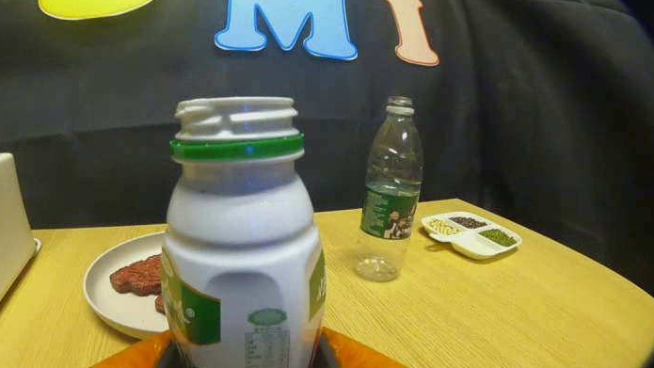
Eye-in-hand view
depth at the spot at x=386, y=137: 0.312 m
depth at the spot at x=430, y=100: 0.797 m
depth at the spot at x=486, y=265: 0.369 m
